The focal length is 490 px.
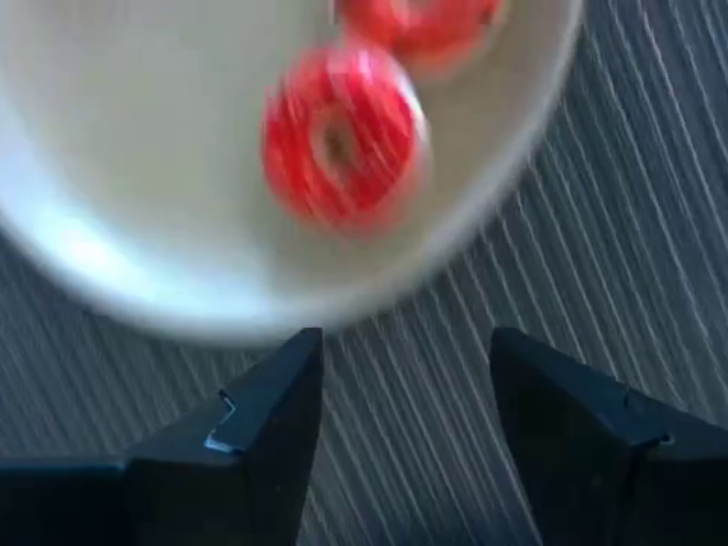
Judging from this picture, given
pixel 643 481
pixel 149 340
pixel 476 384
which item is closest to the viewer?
pixel 643 481

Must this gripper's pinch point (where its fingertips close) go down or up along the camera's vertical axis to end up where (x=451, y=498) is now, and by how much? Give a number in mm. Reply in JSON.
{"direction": "down", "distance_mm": 57}

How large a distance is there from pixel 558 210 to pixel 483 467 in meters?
0.09

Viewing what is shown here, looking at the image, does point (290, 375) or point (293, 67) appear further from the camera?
point (293, 67)

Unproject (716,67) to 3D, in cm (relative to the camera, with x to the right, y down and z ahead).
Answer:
(9.6, -5.6, 13.2)

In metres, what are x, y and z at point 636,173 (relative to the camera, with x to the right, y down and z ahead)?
(0.078, -0.028, 0.140)

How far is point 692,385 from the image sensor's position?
145 mm

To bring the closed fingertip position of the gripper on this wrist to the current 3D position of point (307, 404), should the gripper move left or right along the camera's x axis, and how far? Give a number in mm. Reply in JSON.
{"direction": "left", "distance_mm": 22}

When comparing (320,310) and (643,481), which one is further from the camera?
(320,310)

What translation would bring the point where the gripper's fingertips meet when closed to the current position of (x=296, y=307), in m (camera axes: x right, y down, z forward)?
(-0.032, -0.008, 0.043)

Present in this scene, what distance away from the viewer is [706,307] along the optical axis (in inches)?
5.56

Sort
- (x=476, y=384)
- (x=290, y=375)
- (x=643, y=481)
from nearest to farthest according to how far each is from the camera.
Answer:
(x=643, y=481)
(x=290, y=375)
(x=476, y=384)

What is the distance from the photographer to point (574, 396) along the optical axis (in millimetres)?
74

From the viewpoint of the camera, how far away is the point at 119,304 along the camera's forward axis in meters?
0.16

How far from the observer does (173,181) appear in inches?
6.52

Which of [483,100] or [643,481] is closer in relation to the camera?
[643,481]

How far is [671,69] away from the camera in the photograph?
13.4 cm

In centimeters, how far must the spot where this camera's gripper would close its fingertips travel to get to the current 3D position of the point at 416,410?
6.2

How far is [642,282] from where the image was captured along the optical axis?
14.4cm

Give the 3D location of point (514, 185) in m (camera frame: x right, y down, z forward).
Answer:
(0.045, -0.026, 0.148)

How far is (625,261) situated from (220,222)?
0.415 ft

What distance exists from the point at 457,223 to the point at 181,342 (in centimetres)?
10.8

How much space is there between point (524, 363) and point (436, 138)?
78 millimetres

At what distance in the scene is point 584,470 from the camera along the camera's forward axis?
71mm

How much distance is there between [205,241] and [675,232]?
144 millimetres

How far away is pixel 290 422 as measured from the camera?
7.4 cm

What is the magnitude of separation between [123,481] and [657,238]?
15.0 centimetres
